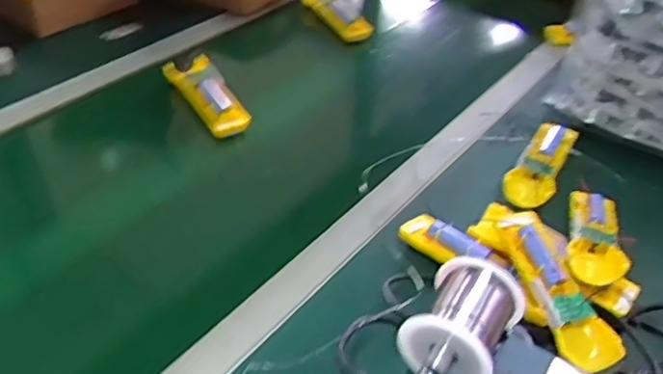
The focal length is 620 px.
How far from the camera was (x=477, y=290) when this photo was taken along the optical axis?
1.385ft

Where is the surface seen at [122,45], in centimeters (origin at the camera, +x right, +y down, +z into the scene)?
(-32.7, -22.1, 97.6)

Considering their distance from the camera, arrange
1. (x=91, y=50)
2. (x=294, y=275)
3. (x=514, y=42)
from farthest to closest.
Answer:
(x=514, y=42), (x=91, y=50), (x=294, y=275)

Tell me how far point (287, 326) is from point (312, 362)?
0.044 m

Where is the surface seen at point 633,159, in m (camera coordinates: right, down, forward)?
(0.358, -0.033, 0.738)

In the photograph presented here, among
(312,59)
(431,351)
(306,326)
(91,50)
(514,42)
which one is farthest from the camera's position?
(312,59)

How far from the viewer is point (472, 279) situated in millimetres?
430

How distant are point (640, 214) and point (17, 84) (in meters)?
0.897

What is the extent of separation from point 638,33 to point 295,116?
1117 mm

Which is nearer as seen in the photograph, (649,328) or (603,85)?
(649,328)

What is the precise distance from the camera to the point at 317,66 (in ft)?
4.825

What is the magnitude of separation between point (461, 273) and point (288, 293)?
228 mm

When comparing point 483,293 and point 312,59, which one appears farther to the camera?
point 312,59

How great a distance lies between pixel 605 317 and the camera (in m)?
0.557

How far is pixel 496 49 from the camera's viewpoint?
1.239 m

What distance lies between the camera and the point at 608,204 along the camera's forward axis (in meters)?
0.651

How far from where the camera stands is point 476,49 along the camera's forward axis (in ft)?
4.131

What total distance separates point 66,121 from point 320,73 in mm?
606

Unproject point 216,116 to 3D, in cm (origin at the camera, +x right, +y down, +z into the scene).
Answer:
(-14.3, -8.8, 77.3)

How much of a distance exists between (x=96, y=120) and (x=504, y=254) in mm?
816

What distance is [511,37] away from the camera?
3.853ft

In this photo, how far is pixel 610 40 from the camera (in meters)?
0.689

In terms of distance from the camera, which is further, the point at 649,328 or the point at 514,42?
the point at 514,42
